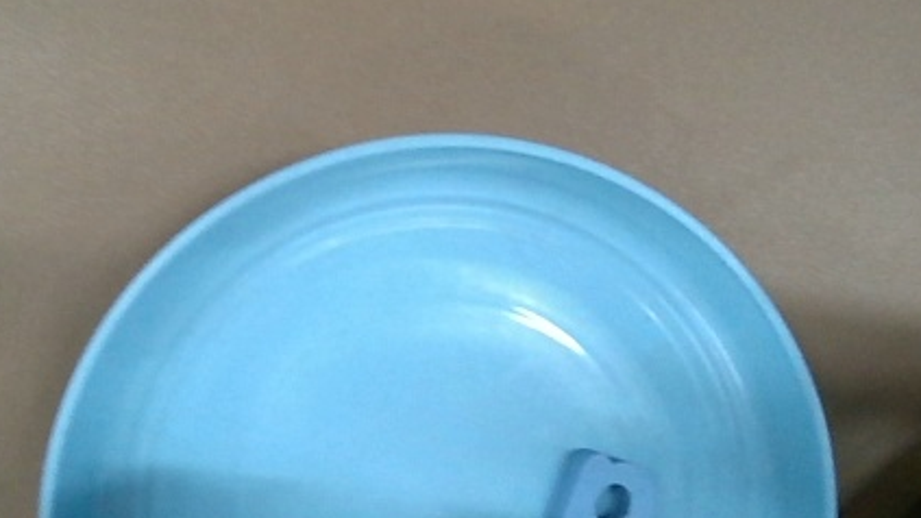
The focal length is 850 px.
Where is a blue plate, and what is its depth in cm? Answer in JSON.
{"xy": [371, 358], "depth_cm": 22.1}
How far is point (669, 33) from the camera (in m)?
0.23
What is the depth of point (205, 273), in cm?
20.6
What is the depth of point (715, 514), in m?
0.22
